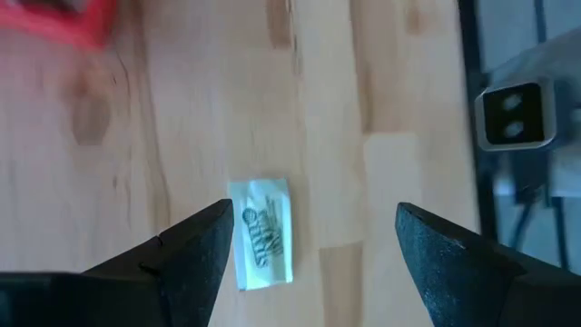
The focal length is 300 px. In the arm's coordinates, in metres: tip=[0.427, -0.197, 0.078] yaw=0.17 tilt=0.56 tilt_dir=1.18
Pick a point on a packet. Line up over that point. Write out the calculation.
Packet: pixel (260, 199)
Going straight down, the gripper lands at: (272, 211)
Gap right in the picture ≈ -0.008 m
Gap up in the picture ≈ 0.007 m
Picture right, in the arm's axes = (cos(yaw), sin(yaw)) = (cos(0.17), sin(0.17)) = (0.986, 0.169)
Picture up, in the arm's axes = (-sin(yaw), cos(yaw)) = (-0.169, 0.986)
Move = gap right × picture right + gap up × picture up = -0.008 × (0.986, 0.169) + 0.007 × (-0.169, 0.986) = (-0.009, 0.006) m
New position = tip + move = (0.427, -0.197) + (-0.009, 0.006) = (0.418, -0.191) m
Distance to move = √((-0.009)² + 0.006²) = 0.011 m
Already lined up (within 0.02 m)? 0.011 < 0.02, so yes
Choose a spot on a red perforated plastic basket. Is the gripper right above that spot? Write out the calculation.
Red perforated plastic basket: pixel (82, 28)
Going straight down, the gripper lands at: (272, 211)
Gap right in the picture ≈ -0.102 m
Gap up in the picture ≈ 0.093 m
Picture right, in the arm's axes = (cos(yaw), sin(yaw)) = (cos(0.17), sin(0.17)) = (0.986, 0.169)
Picture up, in the arm's axes = (-sin(yaw), cos(yaw)) = (-0.169, 0.986)
Move = gap right × picture right + gap up × picture up = -0.102 × (0.986, 0.169) + 0.093 × (-0.169, 0.986) = (-0.116, 0.074) m
New position = tip + move = (0.427, -0.197) + (-0.116, 0.074) = (0.311, -0.123) m
Distance to move = √((-0.116)² + 0.074²) = 0.138 m
Lined up (within 0.02 m)? 0.138 ≥ 0.02, so no
